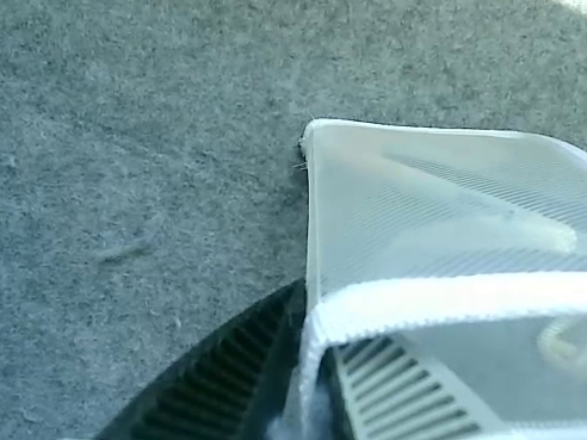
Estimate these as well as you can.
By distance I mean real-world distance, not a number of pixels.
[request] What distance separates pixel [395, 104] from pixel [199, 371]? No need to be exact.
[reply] 224 millimeters
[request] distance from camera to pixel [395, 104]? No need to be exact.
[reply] 294 millimeters
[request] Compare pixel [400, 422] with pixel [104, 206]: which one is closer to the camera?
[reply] Pixel [400, 422]
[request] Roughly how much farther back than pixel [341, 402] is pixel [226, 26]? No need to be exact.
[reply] 198 millimeters
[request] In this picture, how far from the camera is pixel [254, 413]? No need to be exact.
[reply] 96 millimeters
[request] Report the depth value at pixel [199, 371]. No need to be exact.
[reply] 104 millimeters
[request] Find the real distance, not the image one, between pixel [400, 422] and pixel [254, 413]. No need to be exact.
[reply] 26 millimeters
